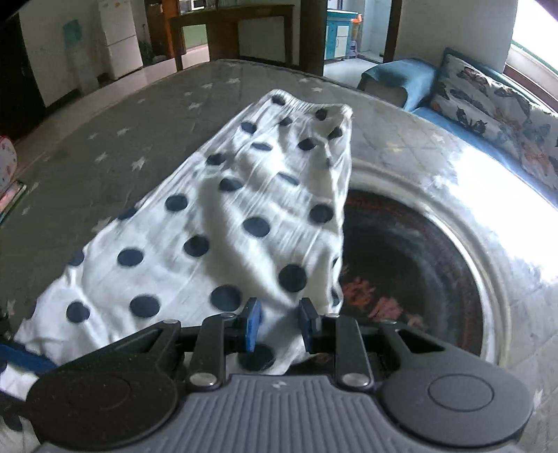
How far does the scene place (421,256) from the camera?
0.204 m

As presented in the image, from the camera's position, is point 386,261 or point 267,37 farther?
point 267,37

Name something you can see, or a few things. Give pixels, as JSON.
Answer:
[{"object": "round glass turntable", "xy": [418, 251]}]

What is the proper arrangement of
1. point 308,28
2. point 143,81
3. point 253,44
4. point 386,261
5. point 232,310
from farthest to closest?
1. point 143,81
2. point 253,44
3. point 308,28
4. point 386,261
5. point 232,310

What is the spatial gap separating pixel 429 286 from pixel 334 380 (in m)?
0.171

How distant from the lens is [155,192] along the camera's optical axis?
0.718ft

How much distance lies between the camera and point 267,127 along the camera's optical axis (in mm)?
288

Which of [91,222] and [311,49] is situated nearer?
[91,222]

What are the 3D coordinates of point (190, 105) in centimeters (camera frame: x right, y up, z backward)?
(-14.5, 22.6, -36.6)

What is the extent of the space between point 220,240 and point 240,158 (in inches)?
3.88

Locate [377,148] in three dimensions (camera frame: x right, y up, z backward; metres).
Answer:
(0.122, 0.118, -0.291)

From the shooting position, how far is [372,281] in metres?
0.192

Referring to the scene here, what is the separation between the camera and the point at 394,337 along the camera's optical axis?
2.85 inches

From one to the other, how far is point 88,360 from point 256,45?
2838 mm

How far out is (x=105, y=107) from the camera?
40.9cm

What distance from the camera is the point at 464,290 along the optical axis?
7.22 inches

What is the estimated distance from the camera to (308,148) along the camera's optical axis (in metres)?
0.269

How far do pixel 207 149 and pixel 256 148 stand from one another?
52 millimetres
